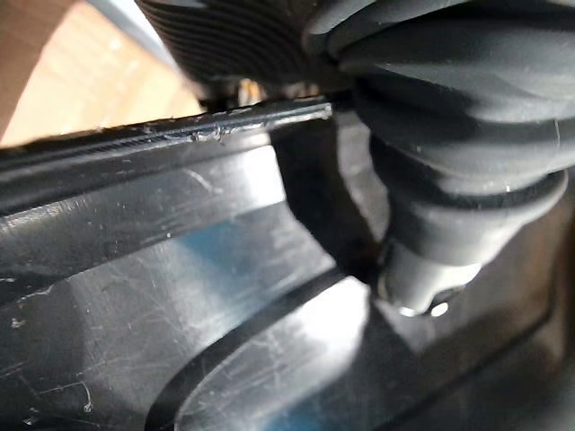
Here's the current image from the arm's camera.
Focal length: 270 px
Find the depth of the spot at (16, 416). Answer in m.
approximately 0.060 m

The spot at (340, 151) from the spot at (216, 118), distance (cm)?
approximately 3.8 cm

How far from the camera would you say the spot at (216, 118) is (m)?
approximately 0.063 m

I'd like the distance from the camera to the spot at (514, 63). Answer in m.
approximately 0.041 m

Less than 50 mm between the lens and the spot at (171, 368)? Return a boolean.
false

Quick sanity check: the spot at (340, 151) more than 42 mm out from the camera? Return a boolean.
true

